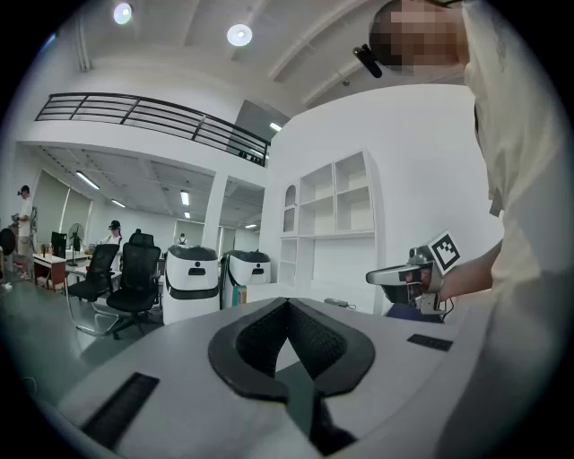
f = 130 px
So how far away from us is the spot at (x=216, y=176) in this picture? (in centimeters) Digits only.
213
Please compute the straight-line distance between the spot at (x=306, y=198) and the spot at (x=290, y=252). (in centimeters) Digits only.
64
Identify the one closer to the camera: the spot at (x=287, y=166) or the spot at (x=306, y=198).
spot at (x=306, y=198)
camera to the spot at (x=237, y=169) longer than camera to the spot at (x=365, y=153)? Answer yes or no.
Yes.
Report the depth value at the spot at (x=290, y=252). (in centimeters) Digits only.
157
How much distance lies between the spot at (x=295, y=104) and the spot at (x=216, y=176), point to point? (in centimeters) Digits only.
367
For this image, determine the depth of the spot at (x=295, y=104). (in centimeters) Digits only.
342
